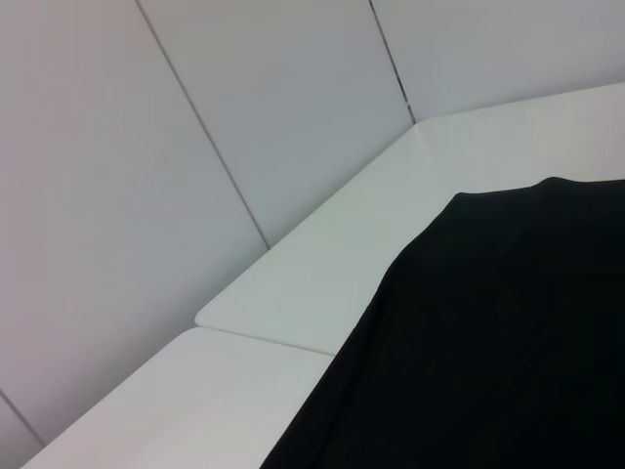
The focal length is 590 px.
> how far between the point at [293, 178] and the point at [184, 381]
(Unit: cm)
40 cm.
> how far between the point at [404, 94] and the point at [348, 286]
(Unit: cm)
53 cm.
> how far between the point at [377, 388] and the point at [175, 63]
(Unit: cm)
54 cm.
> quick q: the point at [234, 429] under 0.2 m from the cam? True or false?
False.
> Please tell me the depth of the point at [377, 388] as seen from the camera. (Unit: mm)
507 mm.
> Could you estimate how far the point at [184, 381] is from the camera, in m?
0.68 m.
